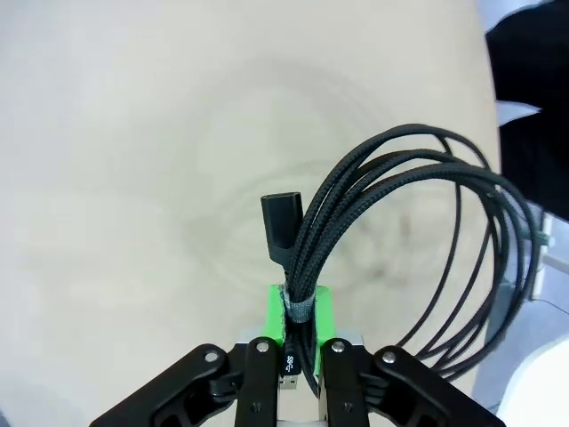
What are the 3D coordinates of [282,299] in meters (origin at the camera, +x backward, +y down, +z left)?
(-0.130, 0.033, 0.001)

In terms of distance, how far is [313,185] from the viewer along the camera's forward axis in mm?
219

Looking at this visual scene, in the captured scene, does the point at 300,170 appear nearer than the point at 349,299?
Yes

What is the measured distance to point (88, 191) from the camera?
20.4 centimetres

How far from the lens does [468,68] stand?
20.9cm

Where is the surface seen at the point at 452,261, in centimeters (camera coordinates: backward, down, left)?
(-24.2, 3.4, -14.0)

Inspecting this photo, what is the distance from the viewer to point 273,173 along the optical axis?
8.46 inches

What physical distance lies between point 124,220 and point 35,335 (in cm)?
16.7

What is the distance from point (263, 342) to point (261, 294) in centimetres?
13.3

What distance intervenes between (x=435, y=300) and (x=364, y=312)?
0.211 feet

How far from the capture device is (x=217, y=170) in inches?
8.30

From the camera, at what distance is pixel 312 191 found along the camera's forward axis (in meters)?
0.220

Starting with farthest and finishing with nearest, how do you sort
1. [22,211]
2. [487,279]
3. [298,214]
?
[487,279]
[22,211]
[298,214]

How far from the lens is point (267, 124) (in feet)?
0.679

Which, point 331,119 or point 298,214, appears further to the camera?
point 331,119

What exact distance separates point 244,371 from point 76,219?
0.193 m

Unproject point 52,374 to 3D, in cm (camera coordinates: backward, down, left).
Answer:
(-23.4, 15.6, 23.7)

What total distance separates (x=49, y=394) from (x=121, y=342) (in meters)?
0.146

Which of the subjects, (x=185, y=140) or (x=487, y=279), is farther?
(x=487, y=279)

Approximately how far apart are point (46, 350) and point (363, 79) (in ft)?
1.196

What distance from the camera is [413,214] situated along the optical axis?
0.760ft

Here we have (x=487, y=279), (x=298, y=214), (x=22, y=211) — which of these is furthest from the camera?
(x=487, y=279)

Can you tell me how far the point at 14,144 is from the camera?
18.7cm
